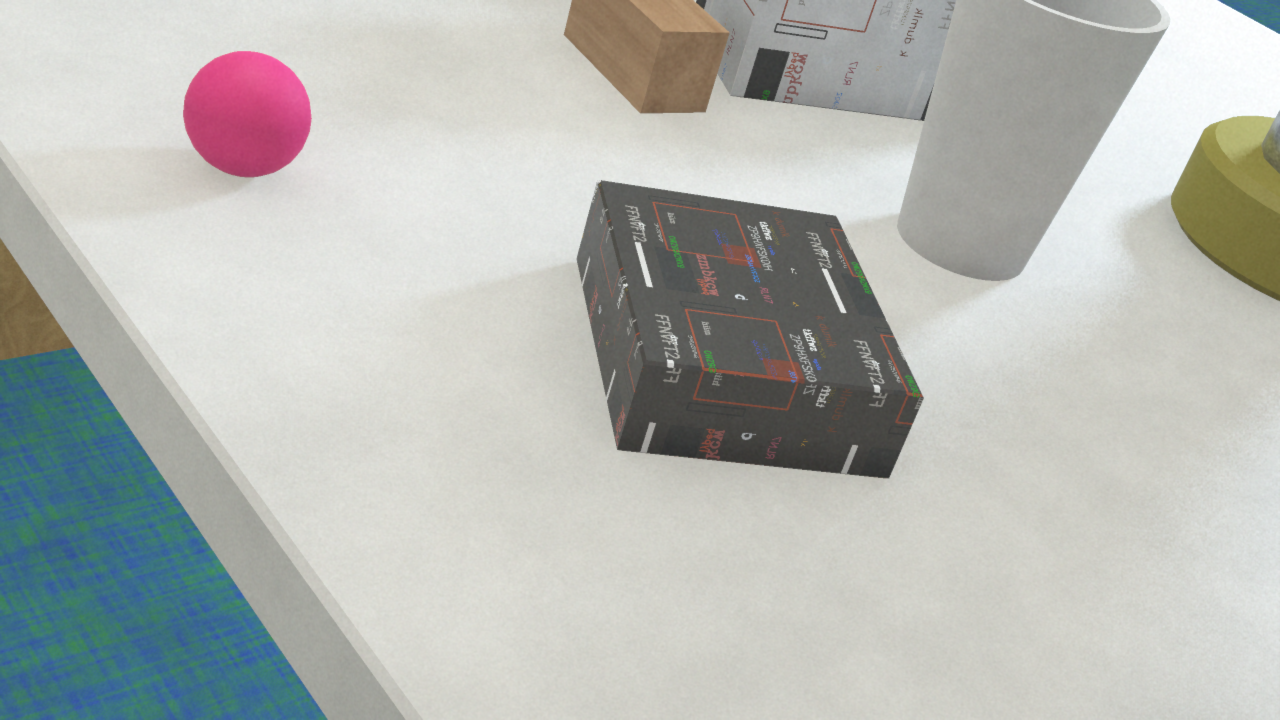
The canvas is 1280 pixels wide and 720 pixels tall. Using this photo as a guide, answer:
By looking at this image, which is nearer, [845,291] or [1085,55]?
[845,291]

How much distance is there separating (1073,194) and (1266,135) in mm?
75

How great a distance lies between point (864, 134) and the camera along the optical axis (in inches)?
23.89

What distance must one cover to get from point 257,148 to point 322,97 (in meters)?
0.08

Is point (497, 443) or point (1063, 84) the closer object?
point (497, 443)

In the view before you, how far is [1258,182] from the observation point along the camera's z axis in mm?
571

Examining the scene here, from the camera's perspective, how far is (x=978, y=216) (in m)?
0.52

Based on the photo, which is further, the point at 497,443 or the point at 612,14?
the point at 612,14

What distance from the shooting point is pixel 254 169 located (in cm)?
45.4

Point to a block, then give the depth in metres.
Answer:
(651, 50), 0.561 metres

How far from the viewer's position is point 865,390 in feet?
1.32

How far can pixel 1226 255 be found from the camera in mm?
581

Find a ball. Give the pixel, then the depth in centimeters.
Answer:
(247, 114), 44.2 centimeters

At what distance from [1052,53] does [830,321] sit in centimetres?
12.2

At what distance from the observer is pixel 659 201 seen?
457 millimetres

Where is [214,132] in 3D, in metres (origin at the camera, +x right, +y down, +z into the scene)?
(-0.120, -0.064, 0.444)

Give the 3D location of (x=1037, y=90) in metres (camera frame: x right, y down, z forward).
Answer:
(0.123, -0.083, 0.485)

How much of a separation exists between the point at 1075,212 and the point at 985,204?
9.9 centimetres

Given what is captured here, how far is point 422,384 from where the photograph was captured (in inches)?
15.93
